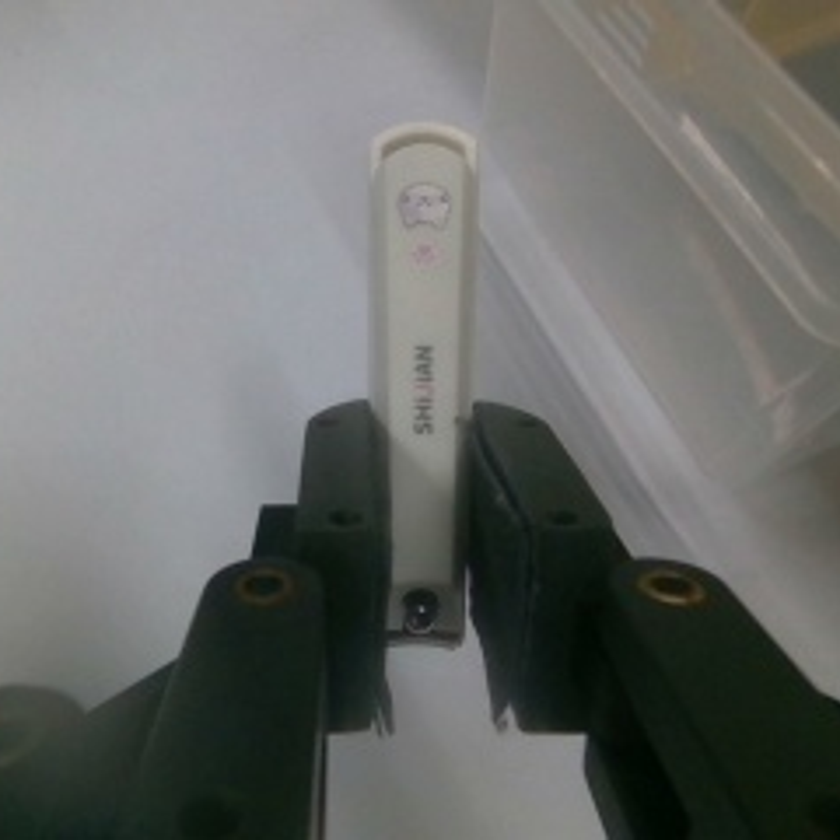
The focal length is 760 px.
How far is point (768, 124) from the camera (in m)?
0.101
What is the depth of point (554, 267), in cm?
21.3
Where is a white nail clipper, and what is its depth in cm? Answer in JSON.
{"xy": [421, 173], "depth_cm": 8.5}
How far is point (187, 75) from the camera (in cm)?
25.2
